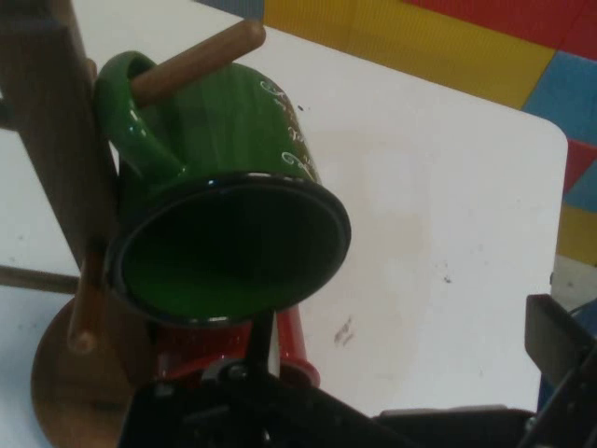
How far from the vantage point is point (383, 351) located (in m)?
0.442

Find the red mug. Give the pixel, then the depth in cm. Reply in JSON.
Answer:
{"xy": [201, 349], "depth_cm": 28.9}

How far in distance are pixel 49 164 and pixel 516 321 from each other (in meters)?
0.396

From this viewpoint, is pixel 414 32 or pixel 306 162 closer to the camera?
pixel 306 162

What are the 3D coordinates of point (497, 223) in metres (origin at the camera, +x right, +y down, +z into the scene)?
(0.182, 0.000, 0.521)

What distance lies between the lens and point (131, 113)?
179 millimetres

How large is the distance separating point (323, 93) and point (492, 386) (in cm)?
32.3

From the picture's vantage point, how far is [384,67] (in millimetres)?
615

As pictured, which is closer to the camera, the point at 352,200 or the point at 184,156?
the point at 184,156

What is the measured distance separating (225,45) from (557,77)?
2.651 feet

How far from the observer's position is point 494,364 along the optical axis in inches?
17.58

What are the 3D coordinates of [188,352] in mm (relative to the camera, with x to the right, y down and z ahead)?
(-57, 67, 291)

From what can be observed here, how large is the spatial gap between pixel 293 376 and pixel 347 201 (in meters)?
0.226

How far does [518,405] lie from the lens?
16.95 inches

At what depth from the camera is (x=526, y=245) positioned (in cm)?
51.2

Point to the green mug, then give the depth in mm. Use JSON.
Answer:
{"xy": [225, 139], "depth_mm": 201}

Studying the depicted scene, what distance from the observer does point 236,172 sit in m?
0.188

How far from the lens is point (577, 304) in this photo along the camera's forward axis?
1.099 meters
